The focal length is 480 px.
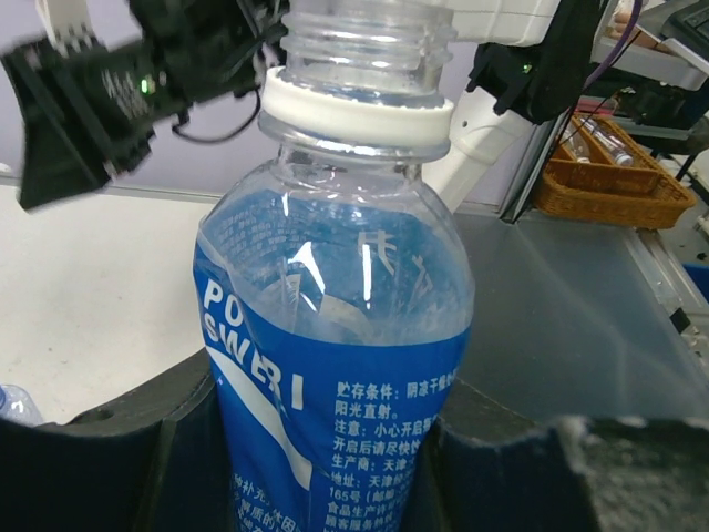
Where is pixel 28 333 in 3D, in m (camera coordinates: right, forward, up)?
(-0.411, 0.582, -0.085)

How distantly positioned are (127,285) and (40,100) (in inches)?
15.89

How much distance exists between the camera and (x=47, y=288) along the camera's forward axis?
2.085ft

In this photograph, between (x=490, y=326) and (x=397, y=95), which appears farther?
(x=490, y=326)

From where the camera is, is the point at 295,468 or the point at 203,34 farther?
the point at 203,34

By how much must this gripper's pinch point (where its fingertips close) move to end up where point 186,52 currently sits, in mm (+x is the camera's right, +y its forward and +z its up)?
(-94, 147, 152)

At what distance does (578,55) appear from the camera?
43.0 cm

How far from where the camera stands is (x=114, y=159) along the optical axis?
324mm

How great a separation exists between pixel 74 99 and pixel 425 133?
303mm

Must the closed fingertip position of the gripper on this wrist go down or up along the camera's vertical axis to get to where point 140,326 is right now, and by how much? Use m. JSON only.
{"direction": "down", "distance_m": 0.060}

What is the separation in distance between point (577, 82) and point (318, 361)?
0.472 m

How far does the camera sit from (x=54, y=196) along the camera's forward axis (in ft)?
1.132

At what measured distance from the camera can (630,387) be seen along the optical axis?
659mm

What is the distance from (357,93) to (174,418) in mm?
58

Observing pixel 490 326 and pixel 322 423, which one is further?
pixel 490 326

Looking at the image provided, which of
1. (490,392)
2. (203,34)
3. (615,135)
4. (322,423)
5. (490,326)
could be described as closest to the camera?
(322,423)

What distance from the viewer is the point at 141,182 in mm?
857

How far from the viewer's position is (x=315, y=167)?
0.082 m

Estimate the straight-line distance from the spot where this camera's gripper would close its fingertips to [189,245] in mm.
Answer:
632

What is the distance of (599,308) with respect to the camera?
759 millimetres

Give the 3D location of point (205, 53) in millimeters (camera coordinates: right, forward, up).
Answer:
(-94, 299, 134)

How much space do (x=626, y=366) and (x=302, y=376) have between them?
73.6cm

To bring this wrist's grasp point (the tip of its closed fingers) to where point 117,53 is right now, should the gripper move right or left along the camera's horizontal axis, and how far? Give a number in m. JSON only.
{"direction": "left", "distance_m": 0.141}

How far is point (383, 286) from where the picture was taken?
0.076 metres

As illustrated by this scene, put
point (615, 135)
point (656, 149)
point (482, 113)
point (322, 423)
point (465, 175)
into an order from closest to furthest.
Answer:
point (322, 423), point (482, 113), point (465, 175), point (615, 135), point (656, 149)

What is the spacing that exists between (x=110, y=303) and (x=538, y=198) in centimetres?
73.3

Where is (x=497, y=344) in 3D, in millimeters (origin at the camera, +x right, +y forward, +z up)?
(201, 678, -110)
